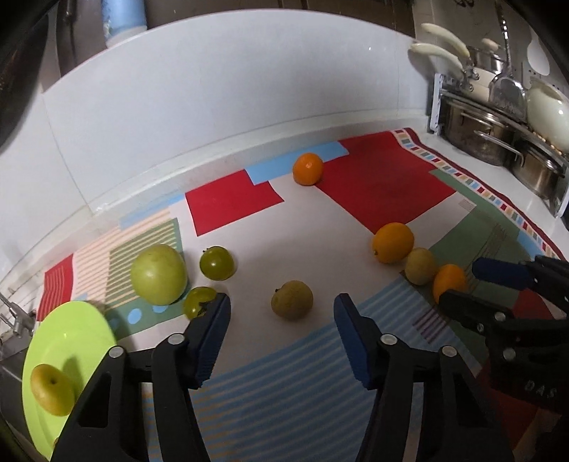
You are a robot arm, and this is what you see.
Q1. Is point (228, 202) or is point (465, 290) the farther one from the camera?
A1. point (228, 202)

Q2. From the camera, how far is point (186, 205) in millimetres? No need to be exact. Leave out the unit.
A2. 255

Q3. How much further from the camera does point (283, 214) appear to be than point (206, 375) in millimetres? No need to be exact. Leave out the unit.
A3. 165

